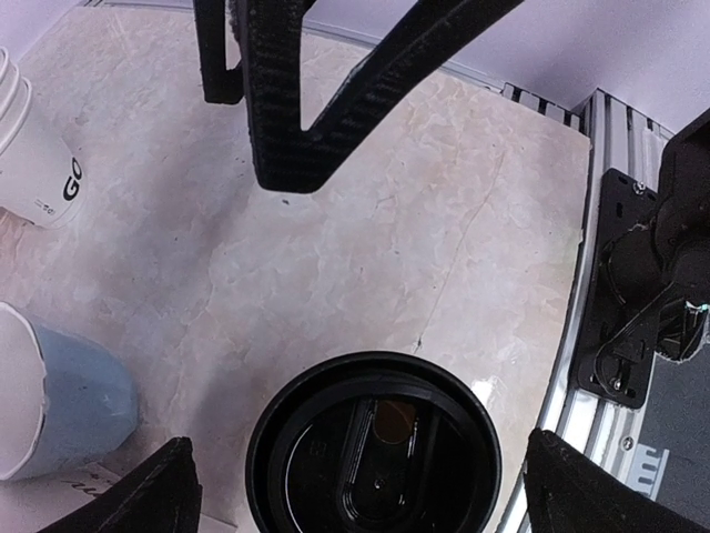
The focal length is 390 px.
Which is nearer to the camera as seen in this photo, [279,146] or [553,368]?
[279,146]

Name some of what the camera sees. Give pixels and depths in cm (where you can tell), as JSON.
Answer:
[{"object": "light-blue mug", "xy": [56, 405], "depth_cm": 12.6}, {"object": "black lid", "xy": [372, 445]}]

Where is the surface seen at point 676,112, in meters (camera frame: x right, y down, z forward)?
(0.356, -0.172, 0.309)

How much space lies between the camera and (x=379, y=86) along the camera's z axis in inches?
2.96

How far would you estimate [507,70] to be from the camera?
37.6cm

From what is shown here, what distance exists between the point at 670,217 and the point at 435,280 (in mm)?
156

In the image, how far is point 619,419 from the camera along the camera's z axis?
0.739ft

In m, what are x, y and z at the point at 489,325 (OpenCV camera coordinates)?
(0.090, 0.039, 0.251)

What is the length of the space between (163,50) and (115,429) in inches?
14.32

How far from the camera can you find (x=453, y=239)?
0.272m

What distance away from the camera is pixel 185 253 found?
26.1cm

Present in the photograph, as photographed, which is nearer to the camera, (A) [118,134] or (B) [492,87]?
(A) [118,134]

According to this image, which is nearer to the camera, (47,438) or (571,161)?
(47,438)

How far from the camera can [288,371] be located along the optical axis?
9.32 inches

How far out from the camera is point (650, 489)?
0.205 m

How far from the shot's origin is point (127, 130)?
299 mm

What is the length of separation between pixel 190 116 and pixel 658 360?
44.1cm

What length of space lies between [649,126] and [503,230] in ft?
0.868
